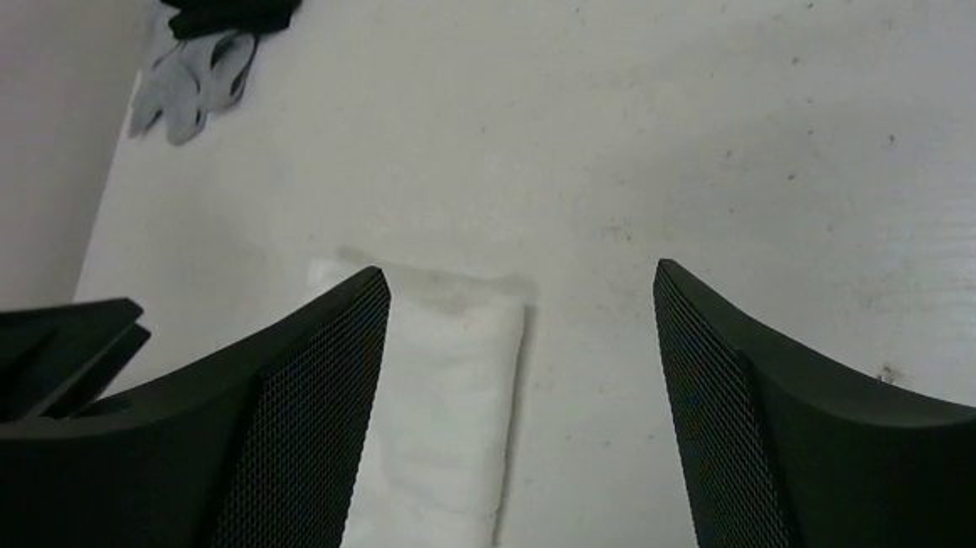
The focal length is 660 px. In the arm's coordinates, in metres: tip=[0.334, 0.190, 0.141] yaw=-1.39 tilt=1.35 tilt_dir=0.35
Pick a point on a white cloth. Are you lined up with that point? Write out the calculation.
White cloth: pixel (431, 469)
Spot straight below the gripper: (736, 353)
Gap right in the image: about -0.153 m
Gap up in the image: about -0.035 m
Image right, in the arm's axes = (cos(yaw), sin(yaw)) = (cos(-1.39), sin(-1.39)) = (0.180, -0.984)
Image up, in the arm's axes = (-sin(yaw), cos(yaw)) = (0.984, 0.180)
Move = gap right * image right + gap up * image up = -0.153 * (0.180, -0.984) + (-0.035) * (0.984, 0.180) = (-0.062, 0.144) m
Target = tip + move = (0.334, 0.190) + (-0.062, 0.144) = (0.272, 0.334) m
Length of the move = sqrt((-0.062)^2 + 0.144^2) = 0.157 m
Lined up (within 0.02 m)? 0.157 >= 0.02, so no
